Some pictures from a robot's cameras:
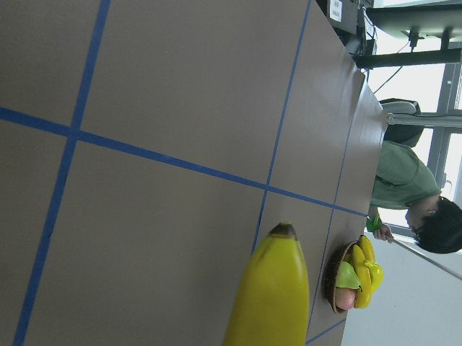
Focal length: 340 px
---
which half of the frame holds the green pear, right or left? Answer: right
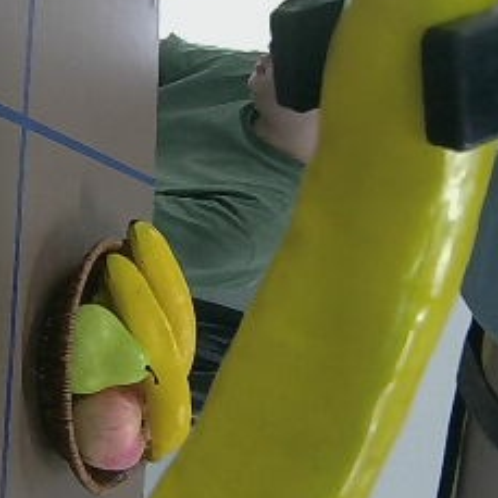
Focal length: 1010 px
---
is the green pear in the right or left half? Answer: left
